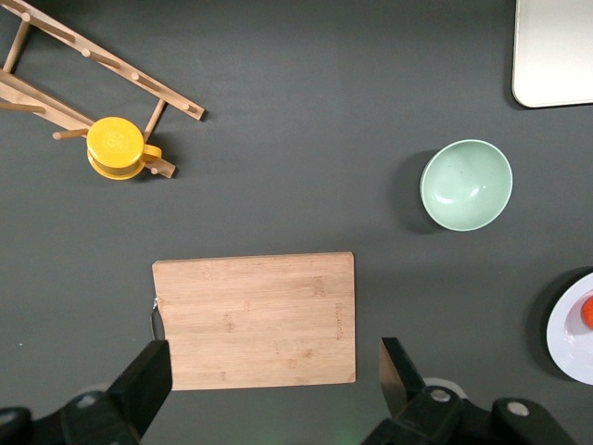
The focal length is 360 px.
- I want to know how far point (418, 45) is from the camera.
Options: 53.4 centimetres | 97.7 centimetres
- 53.4 centimetres
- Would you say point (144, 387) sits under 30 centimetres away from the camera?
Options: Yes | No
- Yes
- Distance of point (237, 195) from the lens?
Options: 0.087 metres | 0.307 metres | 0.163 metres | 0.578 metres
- 0.578 metres
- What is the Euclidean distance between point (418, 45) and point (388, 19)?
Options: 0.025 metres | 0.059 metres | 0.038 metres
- 0.059 metres
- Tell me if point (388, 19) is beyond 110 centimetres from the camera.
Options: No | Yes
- No
